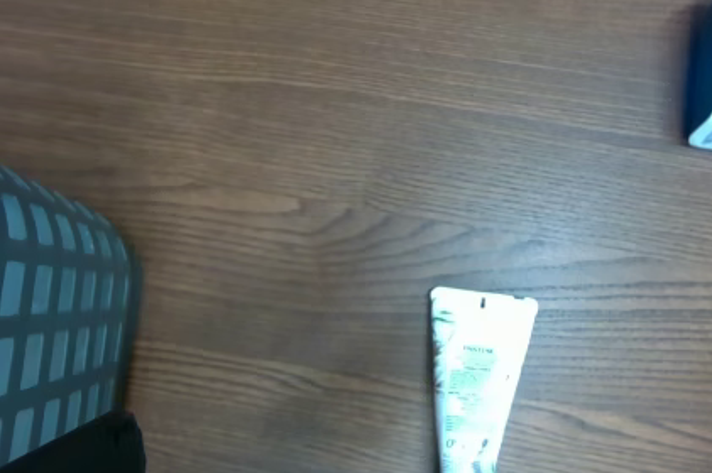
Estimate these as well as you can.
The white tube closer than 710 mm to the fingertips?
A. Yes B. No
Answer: A
